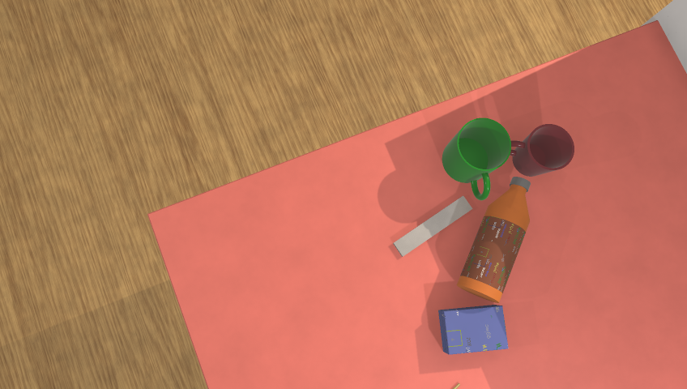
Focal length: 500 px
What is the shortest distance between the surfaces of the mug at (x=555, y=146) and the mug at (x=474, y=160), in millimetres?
about 7 mm
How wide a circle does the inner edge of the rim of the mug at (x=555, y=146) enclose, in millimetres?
about 67 mm
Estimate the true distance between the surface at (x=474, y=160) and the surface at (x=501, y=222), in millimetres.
about 130 mm
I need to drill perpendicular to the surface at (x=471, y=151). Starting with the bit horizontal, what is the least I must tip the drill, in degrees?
about 90 deg
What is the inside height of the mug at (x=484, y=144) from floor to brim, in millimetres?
about 95 mm
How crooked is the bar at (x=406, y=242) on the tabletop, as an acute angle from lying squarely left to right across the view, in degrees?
about 34 deg
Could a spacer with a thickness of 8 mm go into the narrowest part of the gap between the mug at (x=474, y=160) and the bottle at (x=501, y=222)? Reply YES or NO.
YES
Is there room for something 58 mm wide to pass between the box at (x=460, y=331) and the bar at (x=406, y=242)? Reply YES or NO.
YES
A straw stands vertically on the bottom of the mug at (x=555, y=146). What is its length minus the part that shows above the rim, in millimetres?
about 76 mm
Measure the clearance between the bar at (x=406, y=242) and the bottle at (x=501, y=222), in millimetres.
about 23 mm
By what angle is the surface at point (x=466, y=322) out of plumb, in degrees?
about 90 deg
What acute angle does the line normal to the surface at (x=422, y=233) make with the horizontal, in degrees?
about 90 deg
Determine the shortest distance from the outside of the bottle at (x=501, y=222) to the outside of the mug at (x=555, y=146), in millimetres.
about 19 mm
